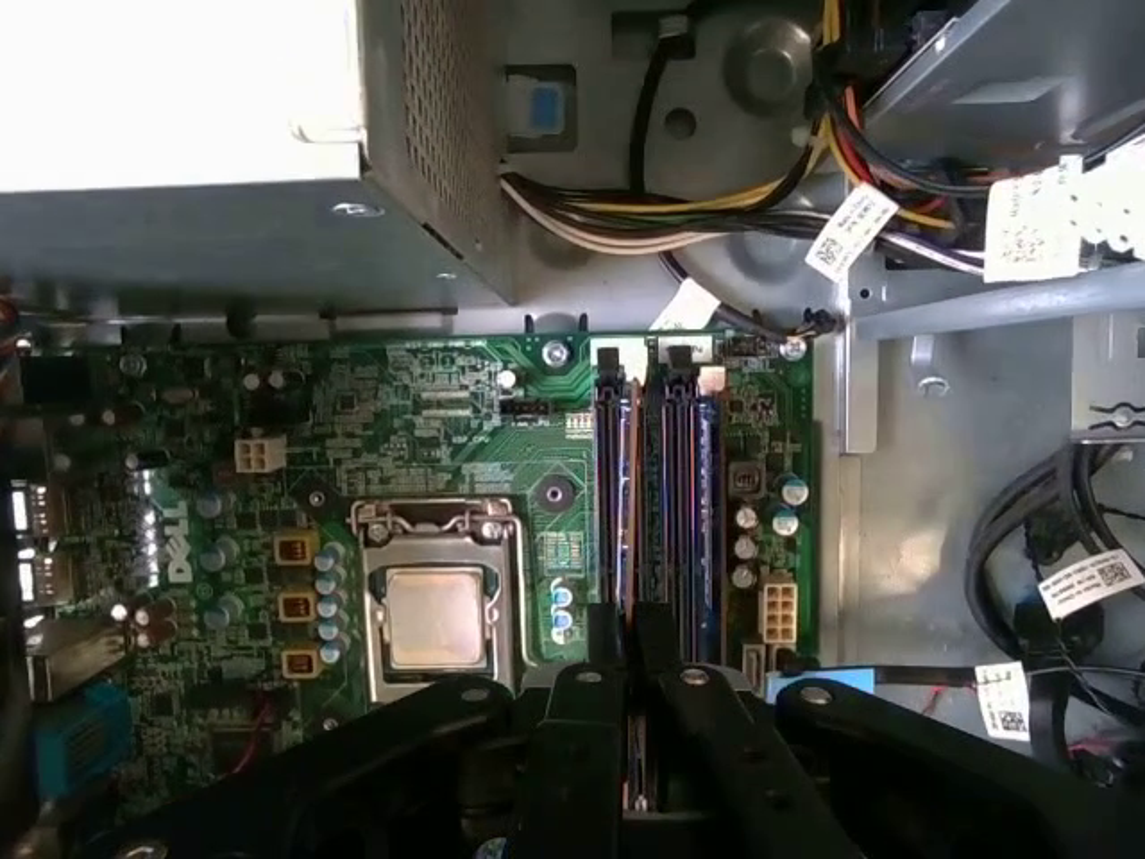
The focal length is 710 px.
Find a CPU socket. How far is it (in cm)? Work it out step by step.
Location: (442, 559)
Endpoints: (365, 603), (518, 586)
Apparent size = √((518 - 365)² + (603 - 586)²) = 154 px
Real size ≈ 4.8 cm
Depth = focal length × real size / apparent size = 710 × 4.8 / 154 = 22.1 cm
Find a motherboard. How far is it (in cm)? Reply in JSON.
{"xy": [308, 532], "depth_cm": 22.0}
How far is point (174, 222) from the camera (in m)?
0.092
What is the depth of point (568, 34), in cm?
21.7
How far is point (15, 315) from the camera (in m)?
0.167
